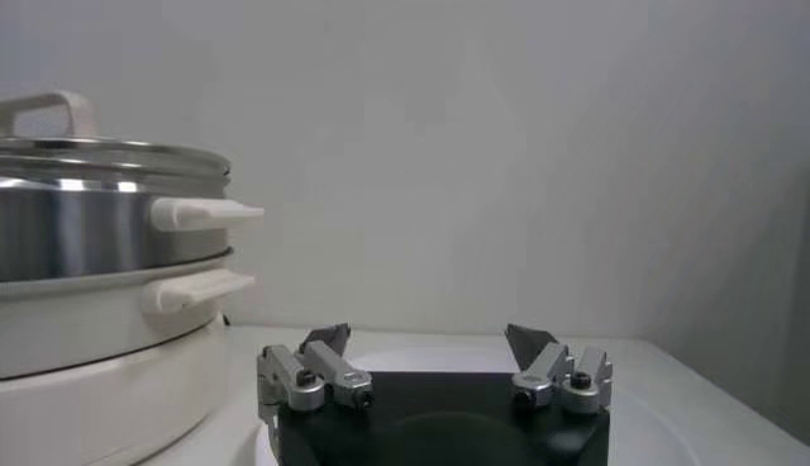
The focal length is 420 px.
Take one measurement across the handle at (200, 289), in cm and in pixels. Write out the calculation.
Physical size ≈ 9.0 cm
Opposite edges: (143, 301), (254, 279)
Size in the image = √((254 - 143)² + (301 - 279)²) = 113 px
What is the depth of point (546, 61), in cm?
58.8
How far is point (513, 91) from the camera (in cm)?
59.6
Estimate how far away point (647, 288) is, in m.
0.606
